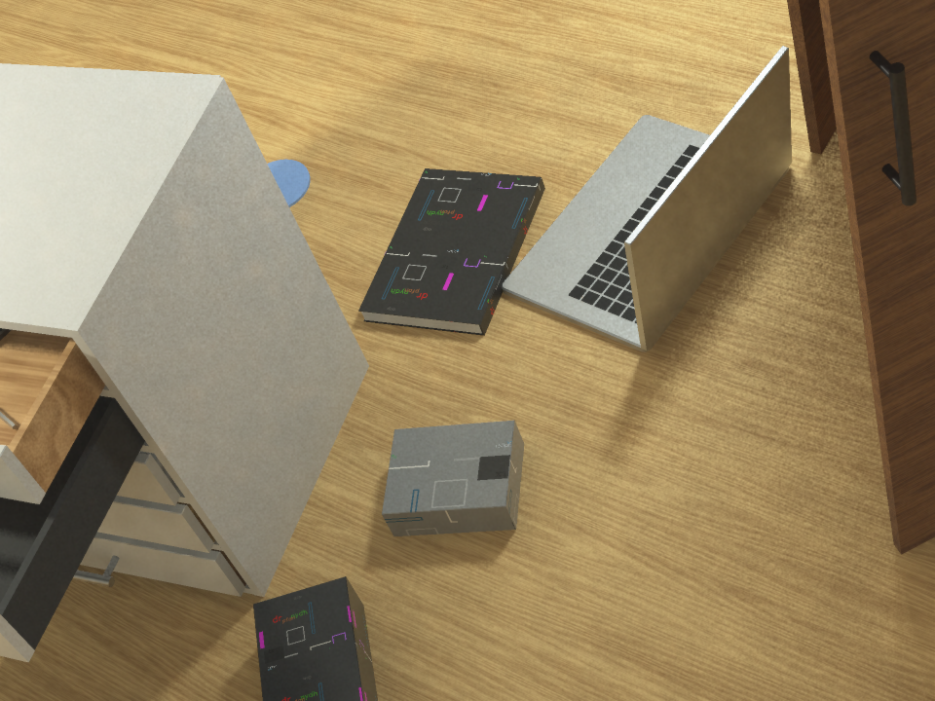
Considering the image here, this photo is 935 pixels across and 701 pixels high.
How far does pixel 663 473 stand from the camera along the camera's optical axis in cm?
181.0

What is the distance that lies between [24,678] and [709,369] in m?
0.828

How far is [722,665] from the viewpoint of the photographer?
65.11 inches

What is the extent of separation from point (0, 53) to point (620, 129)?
1039mm

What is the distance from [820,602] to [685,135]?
0.672 meters

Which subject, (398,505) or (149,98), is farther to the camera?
(398,505)

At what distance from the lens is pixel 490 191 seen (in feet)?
6.928

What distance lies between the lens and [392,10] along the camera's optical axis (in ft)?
7.942

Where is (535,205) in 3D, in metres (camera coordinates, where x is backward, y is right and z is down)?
(-2.095, 0.084, -0.179)

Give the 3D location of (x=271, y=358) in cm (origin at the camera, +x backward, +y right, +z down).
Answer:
(-180.5, -20.9, 0.9)

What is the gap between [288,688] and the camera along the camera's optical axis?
66.70 inches

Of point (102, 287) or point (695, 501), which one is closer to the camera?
point (102, 287)

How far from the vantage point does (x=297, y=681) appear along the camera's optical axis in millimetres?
1697

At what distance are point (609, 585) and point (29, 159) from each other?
0.722 metres

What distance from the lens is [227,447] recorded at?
5.725 ft

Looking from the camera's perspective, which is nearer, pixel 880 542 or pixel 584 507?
pixel 880 542

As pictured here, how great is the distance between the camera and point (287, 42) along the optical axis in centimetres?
243.8

